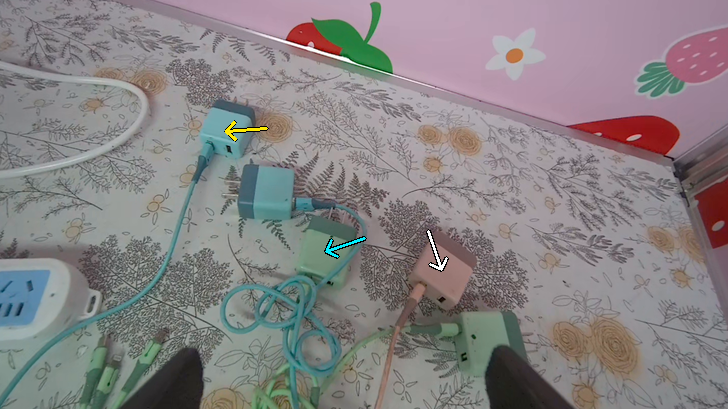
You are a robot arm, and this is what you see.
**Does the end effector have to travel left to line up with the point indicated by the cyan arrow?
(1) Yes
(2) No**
(1) Yes

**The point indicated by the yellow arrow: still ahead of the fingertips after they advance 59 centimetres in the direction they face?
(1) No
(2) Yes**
(1) No

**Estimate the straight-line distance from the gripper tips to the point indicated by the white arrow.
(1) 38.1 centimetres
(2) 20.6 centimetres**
(2) 20.6 centimetres

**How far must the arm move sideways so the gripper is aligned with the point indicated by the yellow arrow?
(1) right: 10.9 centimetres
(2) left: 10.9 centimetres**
(2) left: 10.9 centimetres

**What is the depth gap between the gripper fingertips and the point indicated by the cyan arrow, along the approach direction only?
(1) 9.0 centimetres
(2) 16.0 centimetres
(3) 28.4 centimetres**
(2) 16.0 centimetres

